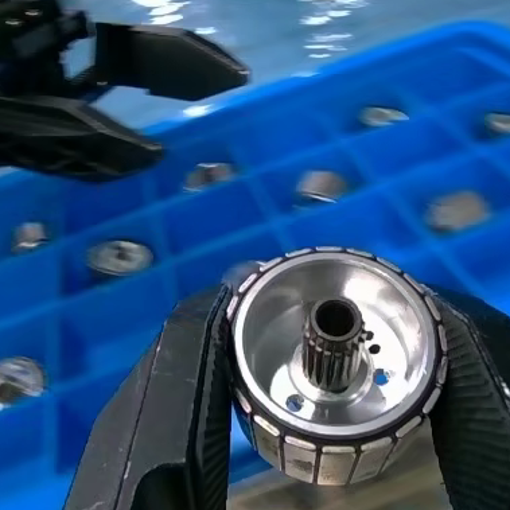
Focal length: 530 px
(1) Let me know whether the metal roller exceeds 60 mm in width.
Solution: No
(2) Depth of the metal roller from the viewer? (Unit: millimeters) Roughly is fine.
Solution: Roughly 76 mm.
